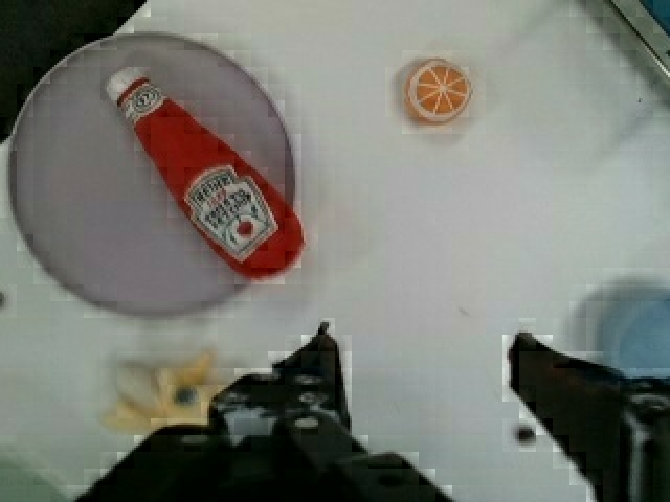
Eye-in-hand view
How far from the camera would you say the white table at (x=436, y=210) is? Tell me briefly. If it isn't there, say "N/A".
Roughly 55.8 centimeters from the viewpoint.
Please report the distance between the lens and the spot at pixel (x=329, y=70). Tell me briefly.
Looks like 53.9 centimeters.
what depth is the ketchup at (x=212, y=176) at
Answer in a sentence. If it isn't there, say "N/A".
It's roughly 48.9 centimeters from the lens.
